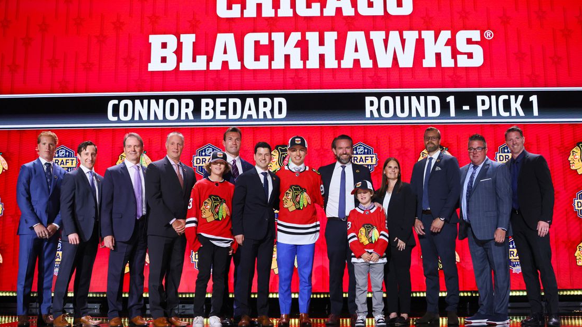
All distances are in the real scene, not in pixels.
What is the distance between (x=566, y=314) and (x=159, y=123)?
4581 mm

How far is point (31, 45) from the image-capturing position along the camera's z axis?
20.1ft

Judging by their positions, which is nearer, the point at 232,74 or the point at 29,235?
the point at 29,235

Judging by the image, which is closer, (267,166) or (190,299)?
(267,166)

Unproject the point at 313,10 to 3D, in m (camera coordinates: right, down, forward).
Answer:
(0.25, -1.74, 6.02)

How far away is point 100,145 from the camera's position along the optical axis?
5.89m

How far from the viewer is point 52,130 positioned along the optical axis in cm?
593

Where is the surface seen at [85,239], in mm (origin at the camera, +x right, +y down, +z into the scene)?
(-1696, 625, 4475)

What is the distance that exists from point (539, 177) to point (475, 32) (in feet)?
7.41

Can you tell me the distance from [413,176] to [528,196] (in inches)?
36.7

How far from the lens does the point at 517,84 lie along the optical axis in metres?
5.77

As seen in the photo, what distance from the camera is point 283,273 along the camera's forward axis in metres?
4.29

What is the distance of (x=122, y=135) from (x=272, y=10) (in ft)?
7.17

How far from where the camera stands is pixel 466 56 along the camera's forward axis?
19.2 ft

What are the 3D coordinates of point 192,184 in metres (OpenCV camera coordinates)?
(-0.83, 0.18, 4.51)

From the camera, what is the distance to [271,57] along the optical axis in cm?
596

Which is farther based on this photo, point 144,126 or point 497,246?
point 144,126

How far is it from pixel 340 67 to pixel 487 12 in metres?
1.77

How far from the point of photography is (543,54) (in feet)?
19.0

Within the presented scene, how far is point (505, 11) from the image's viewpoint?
19.3 feet

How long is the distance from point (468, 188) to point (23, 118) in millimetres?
4739
